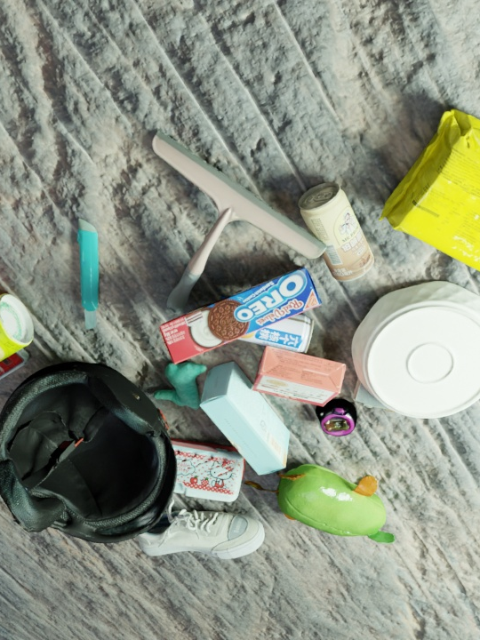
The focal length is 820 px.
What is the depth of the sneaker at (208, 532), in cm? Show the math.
Edges: (136, 538), (263, 542)
Actual size parallel to the image plane ≈ 21.8 cm
Size in pixels = √((263 − 136)² + (542 − 538)²) = 127 px
Distance from the camera = focal length × actual size ÷ size in pixels = 820 × 21.8 ÷ 127 = 140.8 cm
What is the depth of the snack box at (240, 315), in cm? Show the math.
Edges: (165, 344), (314, 286)
Actual size parallel to the image plane ≈ 20.8 cm
Size in pixels = √((314 − 165)² + (344 − 286)²) = 160 px
Distance from the camera = focal length × actual size ÷ size in pixels = 820 × 20.8 ÷ 160 = 106.6 cm
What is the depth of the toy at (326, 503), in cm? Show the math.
Edges: (271, 491), (385, 513)
Actual size parallel to the image plane ≈ 18.7 cm
Size in pixels = √((385 − 271)² + (513 − 491)²) = 116 px
Distance from the camera = focal length × actual size ÷ size in pixels = 820 × 18.7 ÷ 116 = 132.2 cm
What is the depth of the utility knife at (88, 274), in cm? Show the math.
Edges: (87, 221), (90, 329)
Actual size parallel to the image plane ≈ 14.8 cm
Size in pixels = √((90 − 87)² + (329 − 221)²) = 108 px
Distance from the camera = focal length × actual size ÷ size in pixels = 820 × 14.8 ÷ 108 = 112.4 cm
